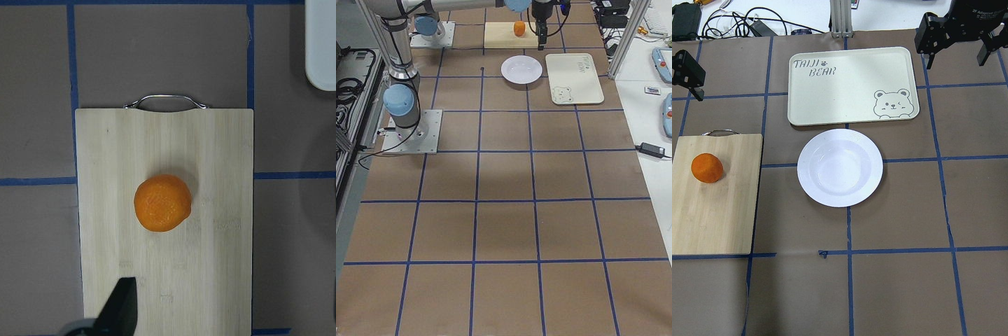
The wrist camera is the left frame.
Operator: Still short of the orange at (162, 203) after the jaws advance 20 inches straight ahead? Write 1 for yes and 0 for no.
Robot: 0
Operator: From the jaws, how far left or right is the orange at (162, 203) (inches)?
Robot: 2.6 to the left
